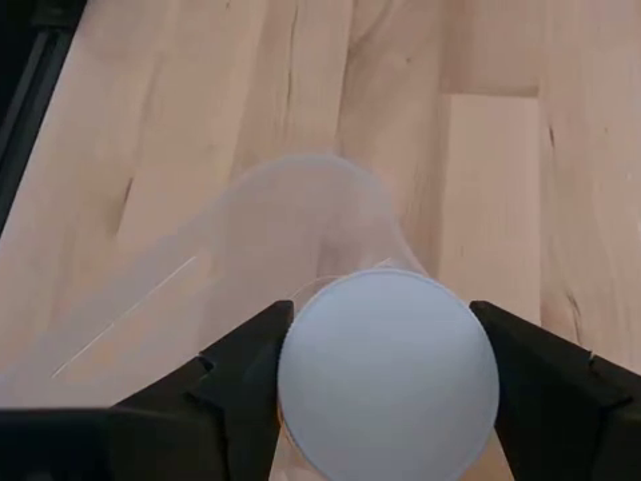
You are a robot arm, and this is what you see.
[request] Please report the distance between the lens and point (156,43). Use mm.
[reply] The camera is 231 millimetres from point (156,43).
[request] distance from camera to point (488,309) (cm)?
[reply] Somewhere near 9.6 centimetres.
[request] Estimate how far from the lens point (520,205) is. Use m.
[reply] Roughly 0.180 metres from the viewpoint.
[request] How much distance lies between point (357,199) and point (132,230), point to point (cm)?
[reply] The distance is about 10.2 centimetres.
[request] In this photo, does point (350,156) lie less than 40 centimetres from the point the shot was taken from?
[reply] Yep.
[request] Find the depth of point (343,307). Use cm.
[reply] Roughly 9.3 centimetres from the viewpoint.
